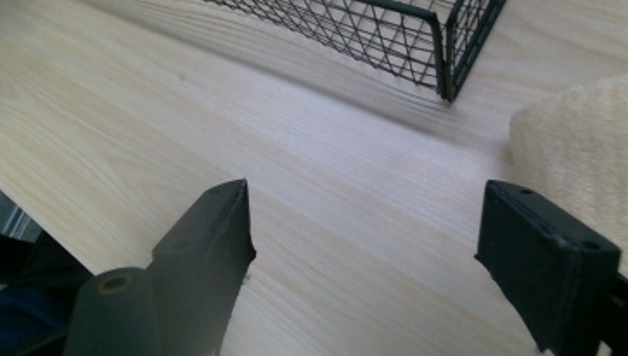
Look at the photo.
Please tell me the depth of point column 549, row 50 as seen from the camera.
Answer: Depth: 189 mm.
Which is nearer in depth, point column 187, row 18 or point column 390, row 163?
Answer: Point column 390, row 163 is nearer the lens.
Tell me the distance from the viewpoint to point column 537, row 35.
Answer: Maybe 193 mm.
